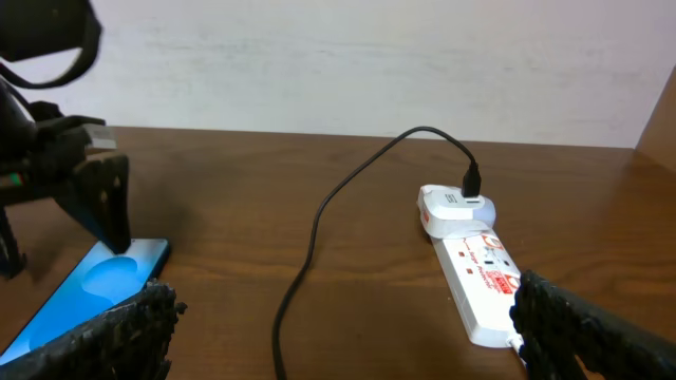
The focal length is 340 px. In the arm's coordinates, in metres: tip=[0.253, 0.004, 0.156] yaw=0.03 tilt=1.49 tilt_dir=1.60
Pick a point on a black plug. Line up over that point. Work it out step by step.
Black plug: pixel (472, 177)
Going straight down, the gripper lands: below the picture
Error right in the picture ≈ 0.135 m
Error up in the picture ≈ 0.232 m
Picture right, in the arm's axes = (cos(yaw), sin(yaw)) = (cos(0.03), sin(0.03)) = (1.000, 0.030)
Picture up, in the arm's axes = (-sin(yaw), cos(yaw)) = (-0.030, 1.000)
Move = error right · picture right + error up · picture up = 0.135 · (1.000, 0.030) + 0.232 · (-0.030, 1.000) = (0.128, 0.236) m
Target = tip + move = (0.253, 0.004) + (0.128, 0.236) = (0.381, 0.240) m
Distance to move = √(0.128² + 0.236²) = 0.268 m
Lined up before moving (within 0.02 m)? 0.268 ≥ 0.02, so no
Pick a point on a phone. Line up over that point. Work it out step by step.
Phone: pixel (109, 276)
Going straight down, the gripper lands: below the picture
Error right in the picture ≈ -0.197 m
Error up in the picture ≈ 0.158 m
Picture right, in the arm's axes = (cos(yaw), sin(yaw)) = (cos(0.03), sin(0.03)) = (1.000, 0.030)
Picture up, in the arm's axes = (-sin(yaw), cos(yaw)) = (-0.030, 1.000)
Move = error right · picture right + error up · picture up = -0.197 · (1.000, 0.030) + 0.158 · (-0.030, 1.000) = (-0.202, 0.152) m
Target = tip + move = (0.253, 0.004) + (-0.202, 0.152) = (0.051, 0.156) m
Distance to move = √((-0.202)² + 0.152²) = 0.253 m
Lined up before moving (within 0.02 m)? 0.253 ≥ 0.02, so no
